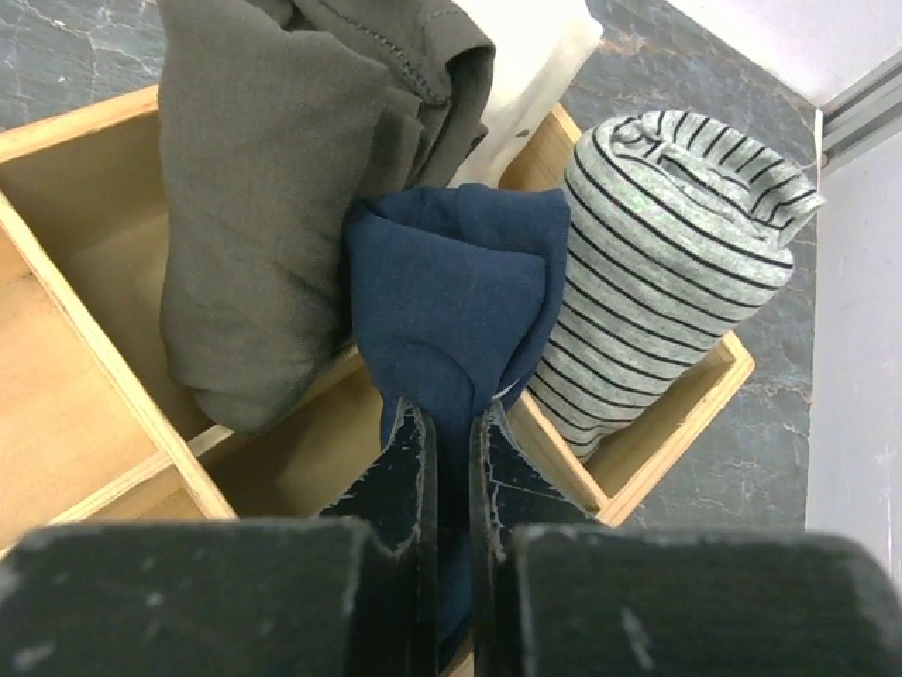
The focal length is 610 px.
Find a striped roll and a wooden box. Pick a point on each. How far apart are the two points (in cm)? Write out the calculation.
Striped roll: at (689, 200), depth: about 15.7 cm
Wooden box: at (38, 429), depth: about 16.1 cm
Difference in the image plane: about 18.2 cm
Depth difference = 16.1 - 15.7 = 0.4 cm
Total distance = sqrt(difference in the image plane^2 + depth difference^2) = sqrt(18.2^2 + 0.4^2) = 18.2 cm
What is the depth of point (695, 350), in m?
0.162
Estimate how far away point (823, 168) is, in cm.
37.9
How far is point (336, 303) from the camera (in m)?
0.141
